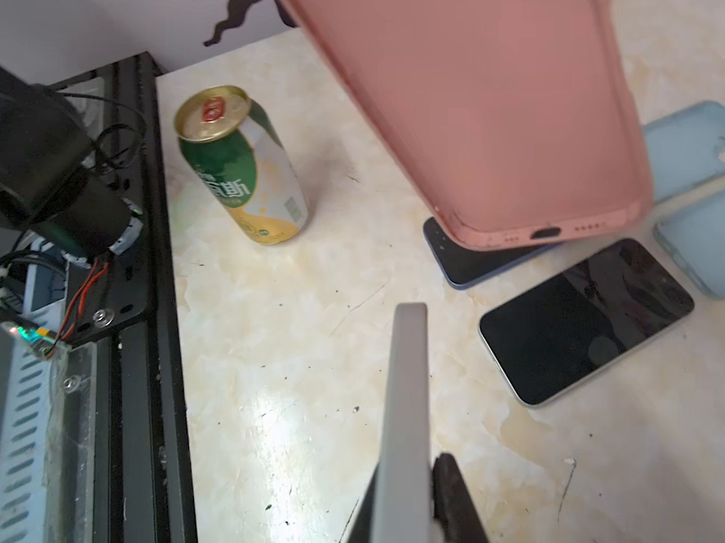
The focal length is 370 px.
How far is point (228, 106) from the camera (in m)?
0.26
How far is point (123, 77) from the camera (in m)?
0.50
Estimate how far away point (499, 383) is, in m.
0.26
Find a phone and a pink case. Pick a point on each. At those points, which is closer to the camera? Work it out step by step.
Phone: pixel (568, 326), depth: about 26.9 cm
Pink case: pixel (465, 42), depth: about 10.1 cm
Comparison: 10.1 < 26.9
Closer to the camera: pink case
